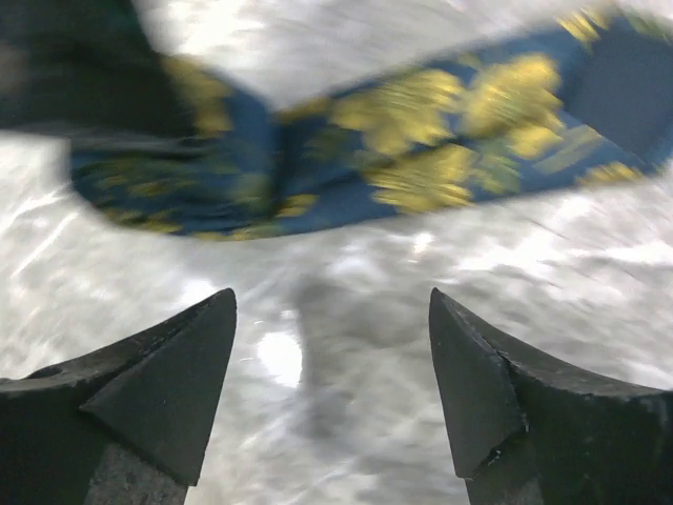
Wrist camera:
distance camera the point at column 492, row 56 Answer: 6.6 in
What's the distance from my viewpoint to the point at column 222, row 92? Answer: 6.3 in
Say whether the point at column 331, row 385 sits closer to the lens than the point at column 68, row 423 does. Answer: no
What's the distance from my viewpoint to the point at column 261, row 436? Answer: 6.9 in
What's the spatial distance between the point at column 261, row 436 and the point at column 222, row 92? Answer: 5.6 in
Between the point at column 200, row 297 and the point at column 68, row 423, what's the distance? Answer: 5.3 in
Any idea how far the point at column 492, row 56 is from the point at column 393, row 224? Answer: 3.1 in
Tell me the distance from the viewpoint to the point at column 200, row 297. Answer: 7.6 in
